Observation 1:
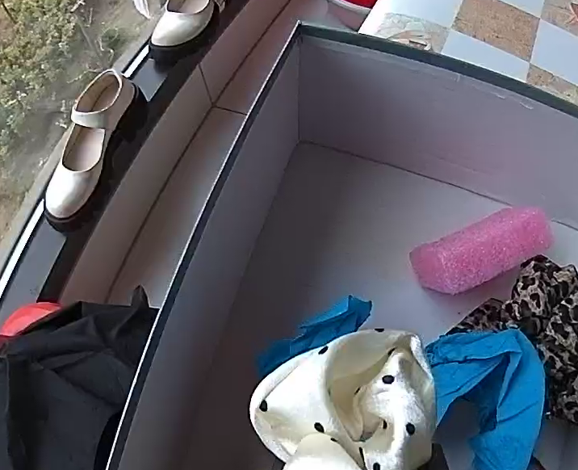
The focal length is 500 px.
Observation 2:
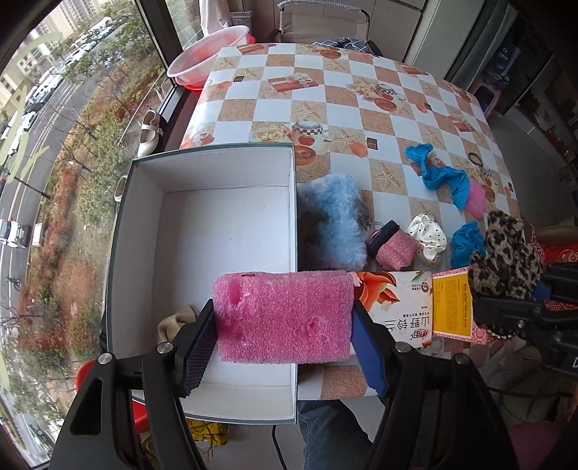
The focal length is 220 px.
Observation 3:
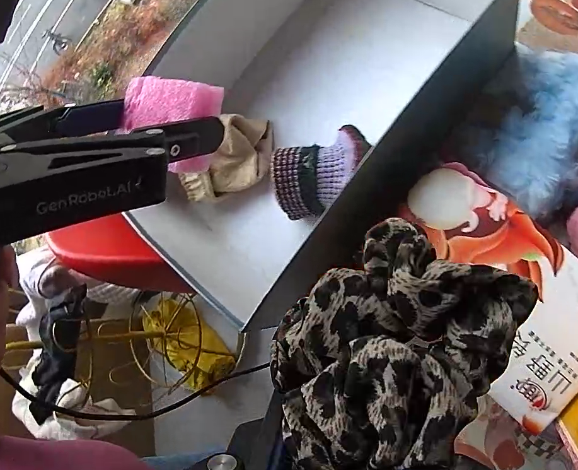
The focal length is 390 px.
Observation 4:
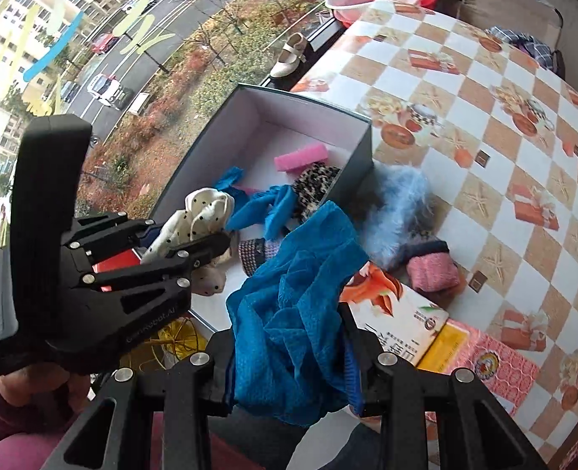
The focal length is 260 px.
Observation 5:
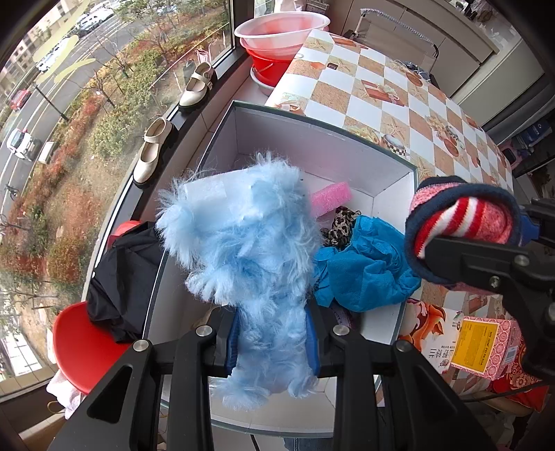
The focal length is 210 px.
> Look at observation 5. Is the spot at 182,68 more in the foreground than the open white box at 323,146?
no
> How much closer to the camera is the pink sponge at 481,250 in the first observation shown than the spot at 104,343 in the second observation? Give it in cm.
17.7 cm
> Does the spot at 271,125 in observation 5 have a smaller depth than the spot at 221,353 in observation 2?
no
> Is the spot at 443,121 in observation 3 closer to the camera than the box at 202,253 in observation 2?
yes
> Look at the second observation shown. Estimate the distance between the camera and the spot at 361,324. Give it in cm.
about 9.1 cm
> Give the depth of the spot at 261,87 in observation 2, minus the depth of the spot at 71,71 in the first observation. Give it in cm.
-141.1 cm
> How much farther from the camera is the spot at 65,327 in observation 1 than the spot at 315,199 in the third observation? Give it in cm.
20.1 cm
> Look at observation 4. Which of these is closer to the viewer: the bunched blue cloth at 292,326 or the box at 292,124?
the bunched blue cloth
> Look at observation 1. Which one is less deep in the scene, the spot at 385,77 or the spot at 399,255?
the spot at 385,77
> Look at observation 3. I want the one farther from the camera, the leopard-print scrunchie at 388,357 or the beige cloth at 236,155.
the beige cloth
